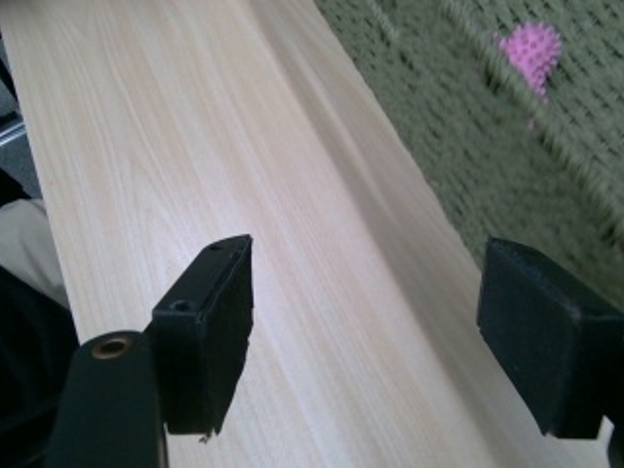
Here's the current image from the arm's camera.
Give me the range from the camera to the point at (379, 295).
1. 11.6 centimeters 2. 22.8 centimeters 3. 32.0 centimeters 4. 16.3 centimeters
2

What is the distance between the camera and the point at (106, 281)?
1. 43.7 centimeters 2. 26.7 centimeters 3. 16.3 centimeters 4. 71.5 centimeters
2

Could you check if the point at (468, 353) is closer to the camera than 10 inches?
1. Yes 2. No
1

